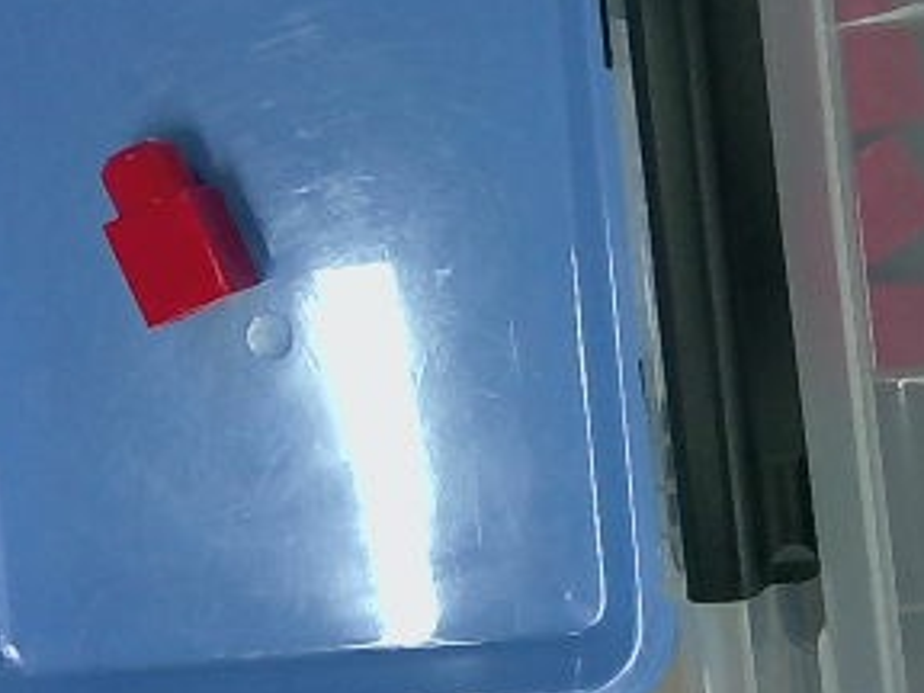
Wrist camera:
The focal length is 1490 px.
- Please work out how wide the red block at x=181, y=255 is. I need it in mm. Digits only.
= 39
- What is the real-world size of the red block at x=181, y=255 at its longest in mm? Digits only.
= 57
